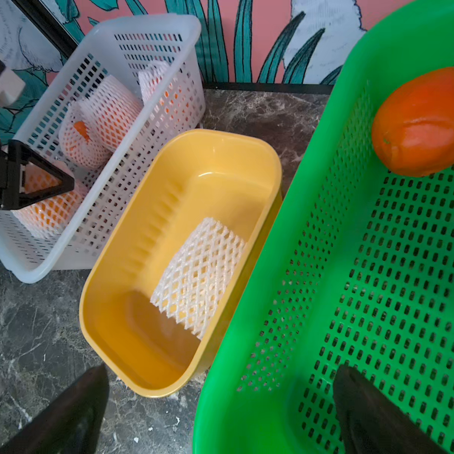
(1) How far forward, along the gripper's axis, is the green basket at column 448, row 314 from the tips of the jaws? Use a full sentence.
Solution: The fingertips would draw level with the green basket at column 448, row 314 after a forward move of 8.7 cm.
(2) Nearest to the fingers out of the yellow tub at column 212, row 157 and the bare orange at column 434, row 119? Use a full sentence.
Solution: Comparing the yellow tub at column 212, row 157 with the bare orange at column 434, row 119, the fingertips are nearer to the bare orange.
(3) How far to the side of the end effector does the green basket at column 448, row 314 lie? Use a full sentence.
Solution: With respect to the gripper tips, the lateral displacement of the green basket at column 448, row 314 is 17.5 cm right.
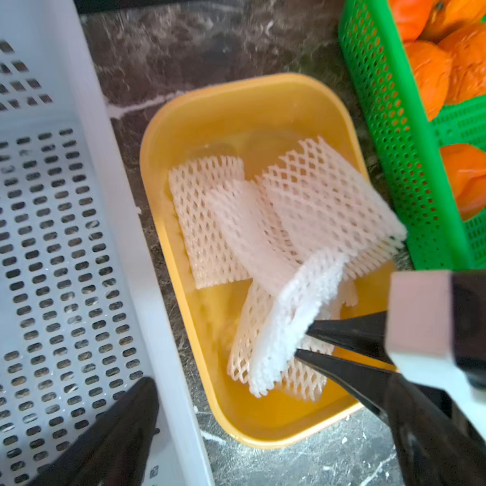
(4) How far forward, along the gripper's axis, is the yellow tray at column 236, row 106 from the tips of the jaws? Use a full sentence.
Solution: The fingertips would draw level with the yellow tray at column 236, row 106 after a forward move of 17.6 cm.
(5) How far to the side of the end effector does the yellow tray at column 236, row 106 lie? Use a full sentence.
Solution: With respect to the gripper tips, the lateral displacement of the yellow tray at column 236, row 106 is 2.6 cm left.
